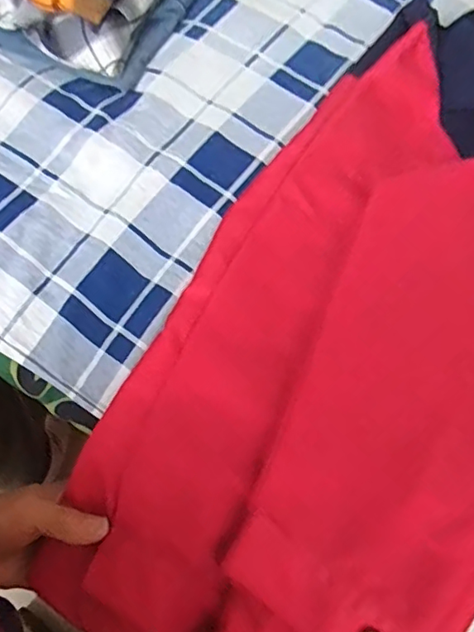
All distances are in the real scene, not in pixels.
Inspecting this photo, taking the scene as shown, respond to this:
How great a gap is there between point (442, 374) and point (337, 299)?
0.303ft

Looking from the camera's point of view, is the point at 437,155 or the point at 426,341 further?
the point at 437,155

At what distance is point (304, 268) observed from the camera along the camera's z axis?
0.452 meters

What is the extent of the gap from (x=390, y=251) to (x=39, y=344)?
11.06 inches

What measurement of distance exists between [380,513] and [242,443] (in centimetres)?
10.2

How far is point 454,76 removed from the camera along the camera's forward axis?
60.3cm

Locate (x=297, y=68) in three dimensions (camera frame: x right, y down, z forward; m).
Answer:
(0.052, -0.232, 0.589)

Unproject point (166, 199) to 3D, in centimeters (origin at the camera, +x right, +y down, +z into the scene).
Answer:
(-6.3, -9.3, 48.4)

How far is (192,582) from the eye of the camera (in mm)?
354

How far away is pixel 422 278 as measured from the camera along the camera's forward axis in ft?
1.462

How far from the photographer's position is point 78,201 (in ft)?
1.572

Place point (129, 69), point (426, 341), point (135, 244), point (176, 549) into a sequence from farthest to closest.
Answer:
1. point (129, 69)
2. point (135, 244)
3. point (426, 341)
4. point (176, 549)

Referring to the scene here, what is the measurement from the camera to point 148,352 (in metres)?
0.424

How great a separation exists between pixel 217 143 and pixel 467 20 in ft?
0.951

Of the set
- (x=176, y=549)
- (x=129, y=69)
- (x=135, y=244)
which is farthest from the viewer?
(x=129, y=69)

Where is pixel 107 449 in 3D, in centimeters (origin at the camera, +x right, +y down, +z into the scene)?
(-9.6, 10.0, 39.1)

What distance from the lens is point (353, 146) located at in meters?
0.503

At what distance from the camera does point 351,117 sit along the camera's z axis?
1.711 feet

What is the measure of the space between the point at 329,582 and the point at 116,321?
244 mm

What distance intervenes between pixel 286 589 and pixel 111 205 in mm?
330

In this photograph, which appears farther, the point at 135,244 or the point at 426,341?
the point at 135,244

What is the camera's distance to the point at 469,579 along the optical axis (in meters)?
0.363

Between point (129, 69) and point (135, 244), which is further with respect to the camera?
point (129, 69)
